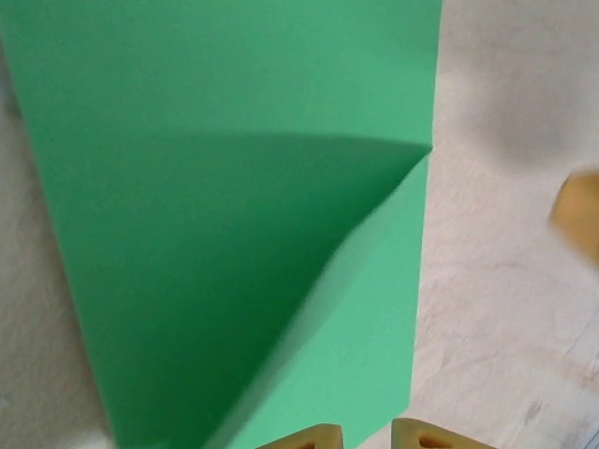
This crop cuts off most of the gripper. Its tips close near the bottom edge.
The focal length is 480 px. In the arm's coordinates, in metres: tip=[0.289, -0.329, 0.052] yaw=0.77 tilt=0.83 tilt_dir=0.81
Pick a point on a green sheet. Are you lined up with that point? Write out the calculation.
Green sheet: at (231, 127)
Where the gripper would land, going straight down: (255, 367)
Error right in the image ~ -0.001 m
Error up in the image ~ 0.057 m
Image right, in the arm's axes = (cos(yaw), sin(yaw)) = (cos(0.77), sin(0.77)) = (0.718, 0.696)
Image up, in the arm's axes = (-sin(yaw), cos(yaw)) = (-0.696, 0.718)
Move = error right * image right + error up * image up = -0.001 * (0.718, 0.696) + 0.057 * (-0.696, 0.718) = (-0.040, 0.040) m
Target = tip + move = (0.289, -0.329) + (-0.040, 0.040) = (0.249, -0.289) m
Length of the move = sqrt((-0.040)**2 + 0.040**2) = 0.057 m
Lined up (within 0.02 m)? 0.057 >= 0.02, so no
